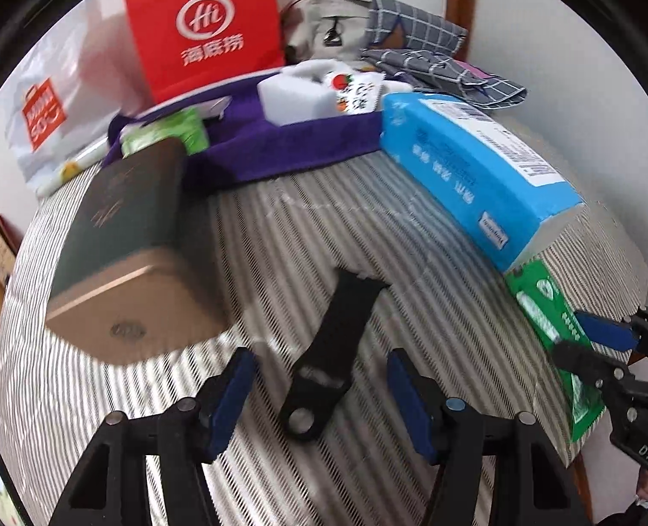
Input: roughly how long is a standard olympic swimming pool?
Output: 50 meters
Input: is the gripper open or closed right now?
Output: it's open
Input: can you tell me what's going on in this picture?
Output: black gripper fingers with blue pads are spread over a striped cloth surface with a black strap in the middle and assorted boxes, bags and packets around it.
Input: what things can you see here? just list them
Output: black strap, blue box, green packet, dark green and brown case, purple cloth tray, red bag, white plastic bag, checked cloth
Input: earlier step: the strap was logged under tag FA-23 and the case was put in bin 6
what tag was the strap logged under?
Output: FA-23
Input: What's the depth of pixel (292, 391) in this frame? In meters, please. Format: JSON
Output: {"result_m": 0.111}
